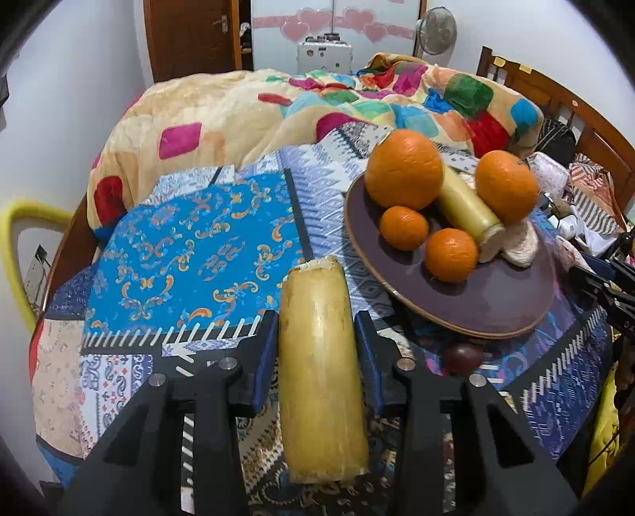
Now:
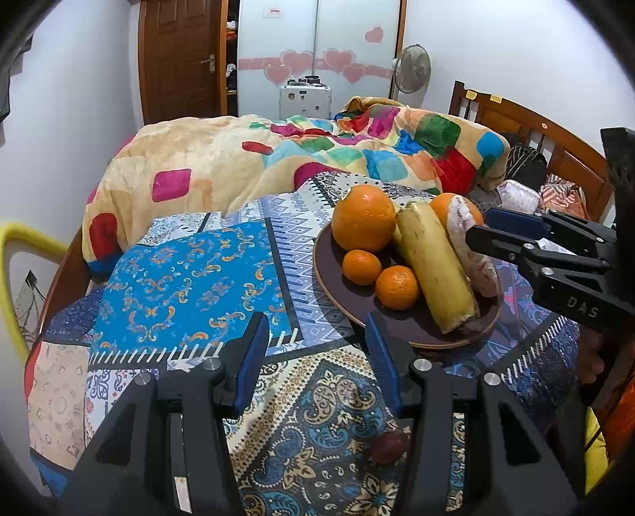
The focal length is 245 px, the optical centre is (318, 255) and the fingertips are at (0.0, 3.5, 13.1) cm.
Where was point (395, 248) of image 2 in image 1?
[438, 208]
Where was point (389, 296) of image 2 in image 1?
[447, 264]
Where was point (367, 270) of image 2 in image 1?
[412, 232]
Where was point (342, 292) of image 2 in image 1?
[380, 258]
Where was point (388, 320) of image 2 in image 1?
[437, 296]
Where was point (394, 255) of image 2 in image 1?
[436, 216]
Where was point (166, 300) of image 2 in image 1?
[164, 268]
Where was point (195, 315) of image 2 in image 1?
[197, 286]
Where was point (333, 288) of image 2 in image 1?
[370, 253]
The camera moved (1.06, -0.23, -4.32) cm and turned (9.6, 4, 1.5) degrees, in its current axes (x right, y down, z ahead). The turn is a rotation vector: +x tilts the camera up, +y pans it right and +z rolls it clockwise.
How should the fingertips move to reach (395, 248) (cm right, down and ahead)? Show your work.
In image 1: (438, 208)
Lens distortion: too large to triangulate
Estimated depth ≈ 23.2 cm
Right of the camera ≈ 7.5 cm
Down from the camera ≈ -0.7 cm
From the fingertips = (right, down, depth) - fingertips = (7.5, -0.7, 23.2) - (0.0, 3.5, 13.1) = (7.5, -4.2, 10.1) cm
Is that point where the fingertips would close? no
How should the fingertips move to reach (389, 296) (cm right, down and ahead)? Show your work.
In image 1: (447, 264)
Lens distortion: too large to triangulate
Estimated depth ≈ 18.1 cm
Right of the camera ≈ 5.5 cm
Down from the camera ≈ 3.1 cm
From the fingertips = (right, down, depth) - fingertips = (5.5, 3.1, 18.1) - (0.0, 3.5, 13.1) = (5.5, -0.4, 5.0) cm
Is that point where the fingertips would close? no
